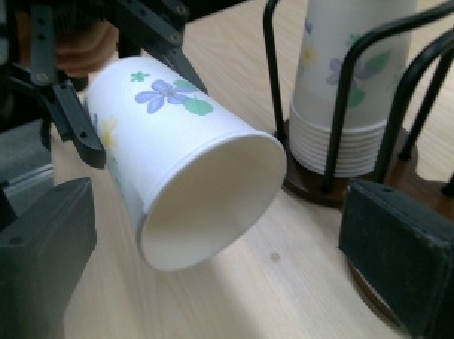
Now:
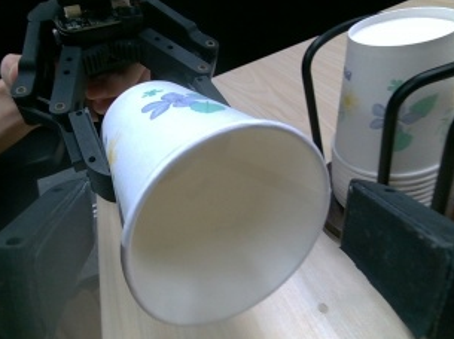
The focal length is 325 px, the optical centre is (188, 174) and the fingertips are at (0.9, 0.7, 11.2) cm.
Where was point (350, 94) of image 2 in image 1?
[310, 48]
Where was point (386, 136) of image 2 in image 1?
[341, 93]
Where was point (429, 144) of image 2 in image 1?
[379, 101]
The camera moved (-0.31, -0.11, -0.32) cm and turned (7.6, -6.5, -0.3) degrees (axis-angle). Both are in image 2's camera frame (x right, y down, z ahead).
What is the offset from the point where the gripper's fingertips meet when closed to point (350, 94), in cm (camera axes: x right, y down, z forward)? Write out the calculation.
Match in image 1: (310, 48)
Lens distortion: small
Without the rotation = (310, 48) rotated by (-7.6, 6.5, 0.3) degrees = (348, 91)
Shift in y = 91 - 94 = -3 px, too small to triangulate
Depth by eye: about 19.3 cm
Right of the camera = (x - centre x) * depth / focal length = (350 - 188) * 19.3 / 325 = 9.6 cm
Down from the camera = (y - centre y) * depth / focal length = (94 - 174) * 19.3 / 325 = -4.8 cm
From the fingertips = (right, down, depth) - fingertips = (9.6, -4.8, 19.3) - (0.9, 0.7, 11.2) = (8.7, -5.5, 8.1) cm
Would the fingertips close on that exact spot? no
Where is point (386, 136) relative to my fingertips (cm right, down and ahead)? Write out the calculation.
Match in image 1: (341, 93)
Lens distortion: small
Without the rotation = (341, 93) rotated by (-7.6, 6.5, 0.3) degrees = (385, 135)
Shift in x = 385 - 386 = -1 px, too small to triangulate
Depth by eye: about 16.7 cm
Right of the camera = (x - centre x) * depth / focal length = (386 - 188) * 16.7 / 325 = 10.2 cm
Down from the camera = (y - centre y) * depth / focal length = (136 - 174) * 16.7 / 325 = -2.0 cm
From the fingertips = (right, down, depth) - fingertips = (10.2, -2.0, 16.7) - (0.9, 0.7, 11.2) = (9.3, -2.7, 5.5) cm
Would the fingertips close on that exact spot? no
